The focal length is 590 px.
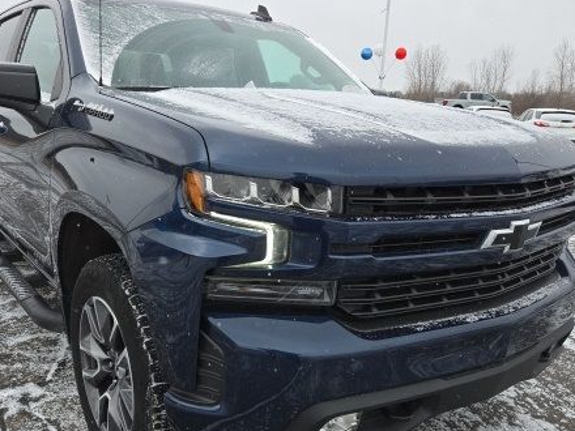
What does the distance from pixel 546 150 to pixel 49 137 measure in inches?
75.1

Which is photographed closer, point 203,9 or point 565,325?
point 565,325

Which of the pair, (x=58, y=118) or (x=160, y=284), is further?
(x=58, y=118)

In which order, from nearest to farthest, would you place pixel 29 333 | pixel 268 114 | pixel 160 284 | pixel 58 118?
pixel 160 284 → pixel 268 114 → pixel 58 118 → pixel 29 333

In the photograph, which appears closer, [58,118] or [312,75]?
[58,118]

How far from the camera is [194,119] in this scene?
171 cm

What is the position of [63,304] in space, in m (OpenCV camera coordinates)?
(-0.92, 0.37, 2.40)

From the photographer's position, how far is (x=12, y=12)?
147 inches

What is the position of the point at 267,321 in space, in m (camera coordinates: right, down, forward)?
(-0.05, 0.28, 1.51)

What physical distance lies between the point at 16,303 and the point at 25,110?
1512 millimetres

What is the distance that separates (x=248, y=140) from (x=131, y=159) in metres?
0.43

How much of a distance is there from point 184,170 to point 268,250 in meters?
0.31

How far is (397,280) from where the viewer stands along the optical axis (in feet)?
5.48

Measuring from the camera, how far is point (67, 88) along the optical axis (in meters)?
2.41

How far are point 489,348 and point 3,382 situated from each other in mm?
2113

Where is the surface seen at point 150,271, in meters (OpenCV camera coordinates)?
(-0.38, 0.15, 1.63)

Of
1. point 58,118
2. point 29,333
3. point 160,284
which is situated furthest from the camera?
point 29,333

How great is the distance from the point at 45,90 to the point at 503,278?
6.66ft

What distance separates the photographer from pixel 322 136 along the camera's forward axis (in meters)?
1.67

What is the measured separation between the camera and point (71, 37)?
8.47 feet

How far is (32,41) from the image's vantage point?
10.4 ft

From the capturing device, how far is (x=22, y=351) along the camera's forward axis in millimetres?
2942

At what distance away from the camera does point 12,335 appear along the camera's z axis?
3134 millimetres
